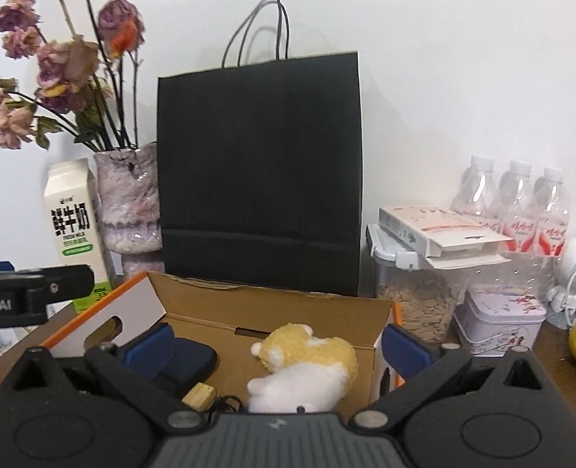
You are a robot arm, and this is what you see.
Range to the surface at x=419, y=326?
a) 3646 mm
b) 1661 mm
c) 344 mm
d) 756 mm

c) 344 mm

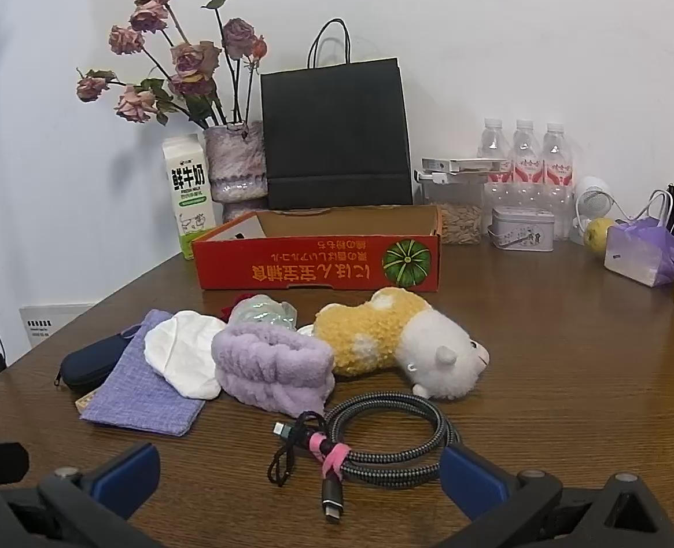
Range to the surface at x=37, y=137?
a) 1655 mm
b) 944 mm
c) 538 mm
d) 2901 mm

b) 944 mm

